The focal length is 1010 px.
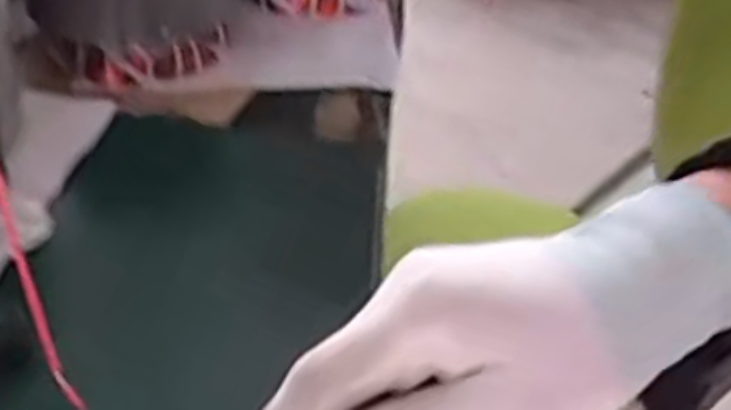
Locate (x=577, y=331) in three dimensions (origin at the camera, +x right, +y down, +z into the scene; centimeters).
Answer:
(6.4, 3.8, 31.0)

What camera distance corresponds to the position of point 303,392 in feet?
1.010

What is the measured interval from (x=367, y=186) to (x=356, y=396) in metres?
0.419

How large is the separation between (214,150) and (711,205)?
0.410 m

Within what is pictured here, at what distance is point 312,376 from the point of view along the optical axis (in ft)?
1.012

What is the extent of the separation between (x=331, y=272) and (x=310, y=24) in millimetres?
220

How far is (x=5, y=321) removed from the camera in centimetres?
49.9

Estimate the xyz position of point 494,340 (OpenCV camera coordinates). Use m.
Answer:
(0.039, 0.041, 0.309)

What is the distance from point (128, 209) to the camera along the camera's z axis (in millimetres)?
722

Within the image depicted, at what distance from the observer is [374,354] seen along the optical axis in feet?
1.013

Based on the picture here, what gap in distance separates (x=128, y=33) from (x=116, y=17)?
1.7 cm

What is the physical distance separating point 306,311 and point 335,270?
0.042 m

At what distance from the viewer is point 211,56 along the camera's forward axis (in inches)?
30.85

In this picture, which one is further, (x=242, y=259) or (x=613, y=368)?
(x=242, y=259)

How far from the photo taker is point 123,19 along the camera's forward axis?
712 millimetres

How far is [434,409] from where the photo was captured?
1.015ft

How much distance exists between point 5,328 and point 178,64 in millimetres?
325

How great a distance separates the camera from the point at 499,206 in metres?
1.182

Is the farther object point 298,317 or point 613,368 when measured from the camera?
point 298,317

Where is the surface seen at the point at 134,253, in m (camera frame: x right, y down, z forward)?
(-0.173, 0.036, 0.740)
